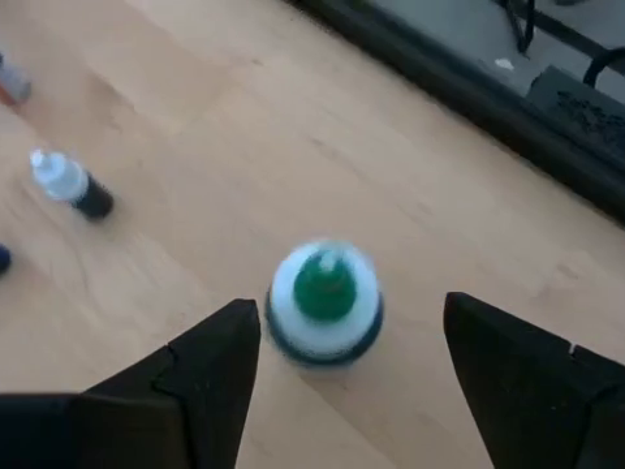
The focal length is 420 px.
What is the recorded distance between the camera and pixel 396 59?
0.790 ft

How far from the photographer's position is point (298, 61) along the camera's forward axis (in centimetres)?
25.2

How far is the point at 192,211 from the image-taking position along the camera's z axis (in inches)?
8.62

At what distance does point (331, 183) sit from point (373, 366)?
0.311 ft

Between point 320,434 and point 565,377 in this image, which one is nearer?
point 565,377

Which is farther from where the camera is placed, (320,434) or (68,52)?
(68,52)

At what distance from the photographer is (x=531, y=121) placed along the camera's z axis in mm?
217

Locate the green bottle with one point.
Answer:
[324,302]

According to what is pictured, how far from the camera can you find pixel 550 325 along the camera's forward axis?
19.1cm

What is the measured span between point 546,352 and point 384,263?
0.135 metres

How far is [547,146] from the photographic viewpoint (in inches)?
8.41

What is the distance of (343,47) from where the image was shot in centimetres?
25.5

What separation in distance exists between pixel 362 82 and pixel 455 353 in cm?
18.8

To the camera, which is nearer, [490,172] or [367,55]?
[490,172]

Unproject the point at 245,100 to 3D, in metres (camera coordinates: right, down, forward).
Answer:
(-0.039, -0.077, 0.243)

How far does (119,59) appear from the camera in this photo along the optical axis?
0.257 metres

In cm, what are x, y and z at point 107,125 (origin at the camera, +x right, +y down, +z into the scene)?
(-11.8, -6.2, 24.0)

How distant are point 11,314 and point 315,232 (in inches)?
6.06
